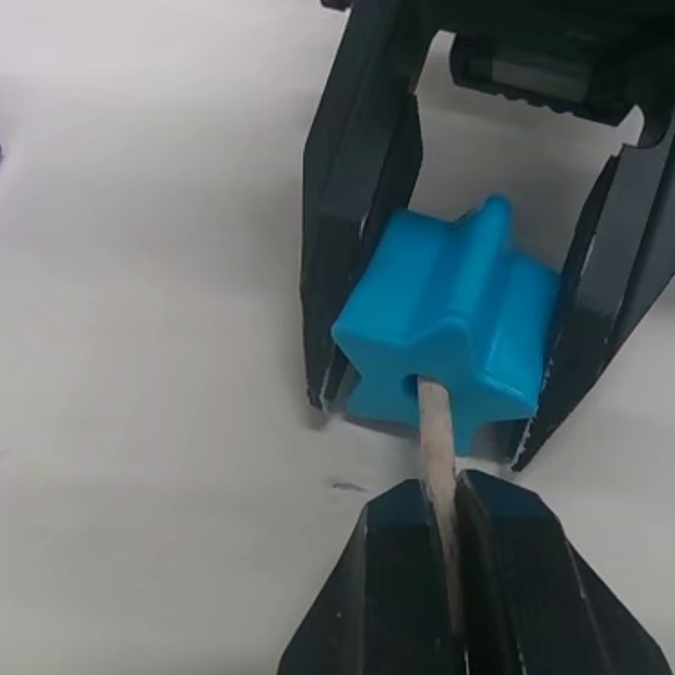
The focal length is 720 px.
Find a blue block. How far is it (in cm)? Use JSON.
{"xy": [449, 307], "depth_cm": 10.0}
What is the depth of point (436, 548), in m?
0.07
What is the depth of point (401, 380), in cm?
11.0
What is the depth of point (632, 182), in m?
0.10
